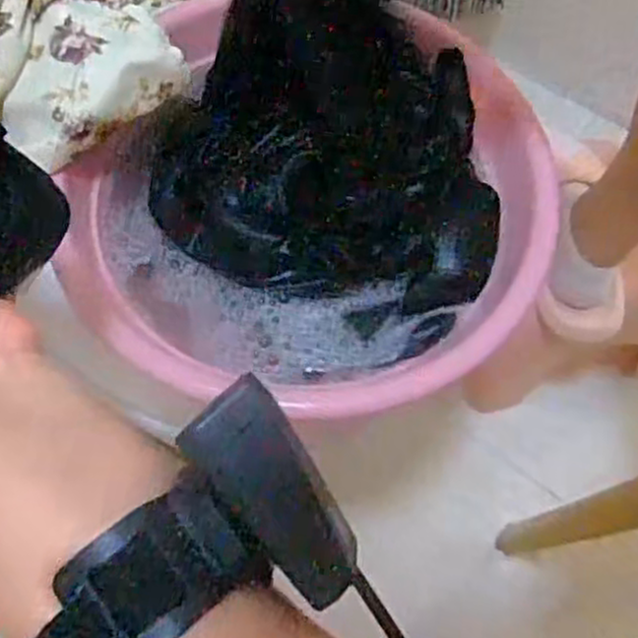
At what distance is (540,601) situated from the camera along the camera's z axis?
95.2cm

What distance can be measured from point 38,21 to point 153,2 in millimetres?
139

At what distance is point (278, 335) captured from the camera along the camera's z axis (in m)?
0.54

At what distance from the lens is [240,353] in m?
0.54

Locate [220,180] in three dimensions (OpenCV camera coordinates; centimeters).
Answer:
(-7.9, -11.1, 57.9)

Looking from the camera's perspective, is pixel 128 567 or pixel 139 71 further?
pixel 139 71

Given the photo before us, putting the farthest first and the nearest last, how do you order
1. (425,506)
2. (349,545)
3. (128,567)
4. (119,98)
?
(425,506) > (119,98) > (349,545) > (128,567)

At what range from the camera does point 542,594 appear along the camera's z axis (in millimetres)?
956

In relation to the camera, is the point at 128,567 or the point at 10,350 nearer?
the point at 128,567

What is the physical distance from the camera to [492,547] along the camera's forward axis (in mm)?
974

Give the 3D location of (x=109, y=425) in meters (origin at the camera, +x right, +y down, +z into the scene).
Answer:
(-0.072, 0.035, 0.260)

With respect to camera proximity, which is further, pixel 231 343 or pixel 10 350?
pixel 231 343

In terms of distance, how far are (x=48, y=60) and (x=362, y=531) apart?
2.190ft

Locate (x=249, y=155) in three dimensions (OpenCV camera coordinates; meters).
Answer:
(-0.056, -0.132, 0.582)

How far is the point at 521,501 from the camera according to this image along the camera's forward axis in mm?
991

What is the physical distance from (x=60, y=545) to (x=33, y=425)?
40 mm

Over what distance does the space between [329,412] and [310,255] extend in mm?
138

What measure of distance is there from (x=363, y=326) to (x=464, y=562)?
516mm

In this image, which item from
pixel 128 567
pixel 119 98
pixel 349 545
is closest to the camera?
pixel 128 567

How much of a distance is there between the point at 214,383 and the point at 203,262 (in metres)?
0.12

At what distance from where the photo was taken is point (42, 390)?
25.6 cm

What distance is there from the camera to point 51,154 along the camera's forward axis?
1.634 feet

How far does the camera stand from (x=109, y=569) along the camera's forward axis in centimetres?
22.8
